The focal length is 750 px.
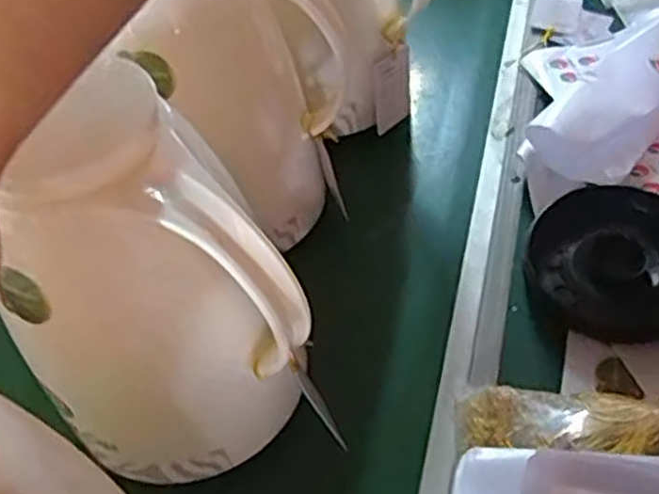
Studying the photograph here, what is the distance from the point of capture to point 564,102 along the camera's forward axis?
0.633 m

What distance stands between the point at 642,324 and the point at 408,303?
0.181 metres

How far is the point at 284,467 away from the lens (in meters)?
0.502

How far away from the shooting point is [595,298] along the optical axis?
552mm

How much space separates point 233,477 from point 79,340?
0.520 feet

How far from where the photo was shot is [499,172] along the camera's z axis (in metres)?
0.657

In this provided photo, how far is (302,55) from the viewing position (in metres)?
0.633

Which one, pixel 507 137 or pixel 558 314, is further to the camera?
pixel 507 137

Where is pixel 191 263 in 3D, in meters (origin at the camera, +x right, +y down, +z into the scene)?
(-0.070, 0.009, 0.398)

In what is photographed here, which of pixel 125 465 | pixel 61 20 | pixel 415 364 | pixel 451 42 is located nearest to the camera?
pixel 61 20

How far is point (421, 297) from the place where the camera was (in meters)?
0.597

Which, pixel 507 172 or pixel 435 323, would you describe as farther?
pixel 507 172

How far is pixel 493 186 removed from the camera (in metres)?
0.649

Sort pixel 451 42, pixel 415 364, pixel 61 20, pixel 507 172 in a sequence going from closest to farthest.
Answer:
pixel 61 20
pixel 415 364
pixel 507 172
pixel 451 42

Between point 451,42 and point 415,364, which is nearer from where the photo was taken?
point 415,364

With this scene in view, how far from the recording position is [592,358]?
525 mm

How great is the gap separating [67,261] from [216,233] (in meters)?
0.070

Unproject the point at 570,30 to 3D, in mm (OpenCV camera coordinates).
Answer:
(253, -229, 775)

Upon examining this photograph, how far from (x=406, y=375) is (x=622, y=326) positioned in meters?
0.165

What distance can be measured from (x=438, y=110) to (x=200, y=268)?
1.308ft

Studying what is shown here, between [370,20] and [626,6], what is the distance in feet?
1.109

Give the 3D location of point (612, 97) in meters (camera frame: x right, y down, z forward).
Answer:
(0.244, -0.130, 0.629)

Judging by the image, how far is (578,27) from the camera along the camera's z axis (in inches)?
30.56
